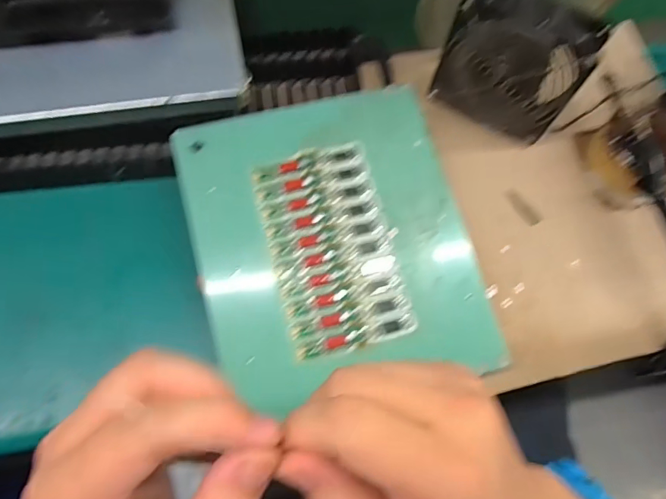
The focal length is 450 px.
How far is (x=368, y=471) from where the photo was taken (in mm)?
161

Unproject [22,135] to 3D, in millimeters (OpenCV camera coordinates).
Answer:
(-277, -102, 403)

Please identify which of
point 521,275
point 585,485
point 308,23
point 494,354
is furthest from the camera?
point 308,23

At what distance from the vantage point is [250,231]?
1.218 ft

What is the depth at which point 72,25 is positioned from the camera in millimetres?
407

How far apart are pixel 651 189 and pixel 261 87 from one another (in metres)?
0.37

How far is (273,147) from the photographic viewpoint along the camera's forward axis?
38.9 centimetres

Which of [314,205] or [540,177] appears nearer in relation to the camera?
[314,205]

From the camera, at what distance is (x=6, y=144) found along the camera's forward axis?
40.5cm

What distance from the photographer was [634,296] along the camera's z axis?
1.329 feet

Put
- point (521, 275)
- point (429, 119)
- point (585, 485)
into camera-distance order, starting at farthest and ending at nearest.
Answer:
point (429, 119) → point (521, 275) → point (585, 485)

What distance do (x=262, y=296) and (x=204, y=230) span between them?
0.231 feet

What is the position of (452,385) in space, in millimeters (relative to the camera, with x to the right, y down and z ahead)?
(49, 55, 183)

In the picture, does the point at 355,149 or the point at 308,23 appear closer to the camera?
the point at 355,149

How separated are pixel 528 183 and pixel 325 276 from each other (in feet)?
0.73

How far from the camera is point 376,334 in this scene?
14.10 inches

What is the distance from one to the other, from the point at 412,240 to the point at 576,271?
0.16 metres

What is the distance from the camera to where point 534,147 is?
1.467ft

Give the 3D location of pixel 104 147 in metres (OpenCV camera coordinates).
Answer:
(-0.214, -0.096, 0.424)

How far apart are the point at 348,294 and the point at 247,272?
0.08 meters

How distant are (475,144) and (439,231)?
0.396 ft

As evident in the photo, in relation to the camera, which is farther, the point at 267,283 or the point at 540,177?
the point at 540,177

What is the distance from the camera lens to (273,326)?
35.5 centimetres
